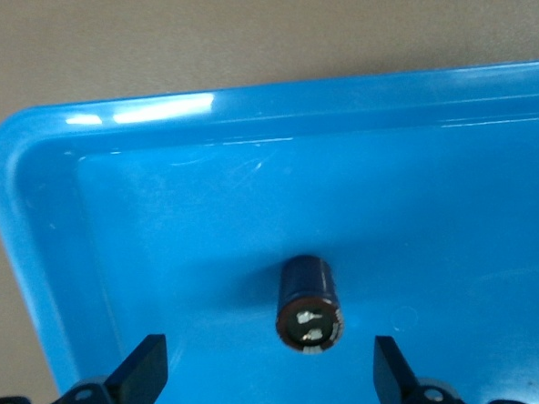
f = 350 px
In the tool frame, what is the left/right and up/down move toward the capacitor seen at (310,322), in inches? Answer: 0.7 inches to the right; 0.7 inches up
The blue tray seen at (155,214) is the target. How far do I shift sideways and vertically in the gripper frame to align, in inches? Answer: 2.5 inches to the left; 2.5 inches up
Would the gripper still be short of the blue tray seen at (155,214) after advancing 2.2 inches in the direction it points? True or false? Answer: false
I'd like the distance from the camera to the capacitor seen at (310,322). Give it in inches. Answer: 6.1 inches
